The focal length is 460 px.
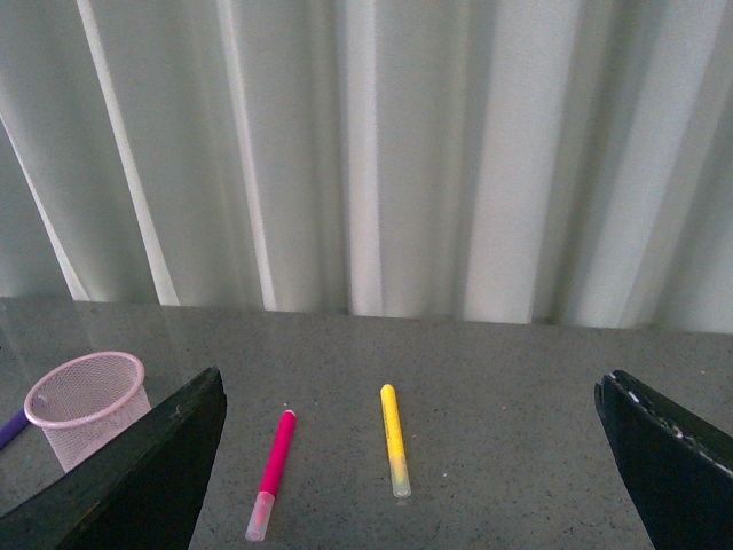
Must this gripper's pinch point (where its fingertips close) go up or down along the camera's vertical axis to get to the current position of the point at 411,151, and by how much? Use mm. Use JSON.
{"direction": "up", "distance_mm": 176}

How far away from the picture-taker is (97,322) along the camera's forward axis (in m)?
0.649

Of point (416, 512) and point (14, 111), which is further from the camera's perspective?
point (14, 111)

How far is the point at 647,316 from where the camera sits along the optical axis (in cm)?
64.4

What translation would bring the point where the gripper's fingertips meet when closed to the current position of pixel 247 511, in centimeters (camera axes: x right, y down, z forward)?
(-11.0, 17.5, 28.6)

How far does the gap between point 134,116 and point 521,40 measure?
1.455 feet

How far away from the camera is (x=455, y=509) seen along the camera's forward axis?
1.266ft

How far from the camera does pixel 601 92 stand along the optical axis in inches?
20.24

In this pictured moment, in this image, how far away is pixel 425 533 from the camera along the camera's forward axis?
368 millimetres

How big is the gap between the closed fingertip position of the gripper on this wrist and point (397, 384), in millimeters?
438

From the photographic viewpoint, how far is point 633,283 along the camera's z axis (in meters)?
0.579

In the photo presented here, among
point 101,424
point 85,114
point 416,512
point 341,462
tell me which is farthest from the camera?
point 85,114

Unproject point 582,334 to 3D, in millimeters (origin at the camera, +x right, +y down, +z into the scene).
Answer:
(290, 72, 612)

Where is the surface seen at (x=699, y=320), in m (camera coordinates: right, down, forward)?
(0.455, 0.054, 0.618)

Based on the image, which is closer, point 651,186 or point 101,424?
point 101,424

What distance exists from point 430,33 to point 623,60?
0.695ft

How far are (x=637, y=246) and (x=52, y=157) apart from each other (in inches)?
29.54

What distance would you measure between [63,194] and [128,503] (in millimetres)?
680

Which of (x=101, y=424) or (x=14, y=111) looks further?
(x=14, y=111)

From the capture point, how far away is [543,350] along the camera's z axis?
582 mm

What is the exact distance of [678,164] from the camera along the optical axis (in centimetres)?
50.6

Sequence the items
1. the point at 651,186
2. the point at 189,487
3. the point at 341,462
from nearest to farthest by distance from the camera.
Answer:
1. the point at 189,487
2. the point at 341,462
3. the point at 651,186

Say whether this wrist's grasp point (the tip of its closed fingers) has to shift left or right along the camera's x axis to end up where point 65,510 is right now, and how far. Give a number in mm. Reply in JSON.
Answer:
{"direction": "left", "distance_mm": 48}

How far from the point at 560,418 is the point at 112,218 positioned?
2.133ft

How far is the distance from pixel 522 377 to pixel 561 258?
0.191 metres

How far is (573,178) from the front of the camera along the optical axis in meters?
0.564

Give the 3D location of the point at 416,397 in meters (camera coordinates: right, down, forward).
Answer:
(0.055, 0.130, 0.508)
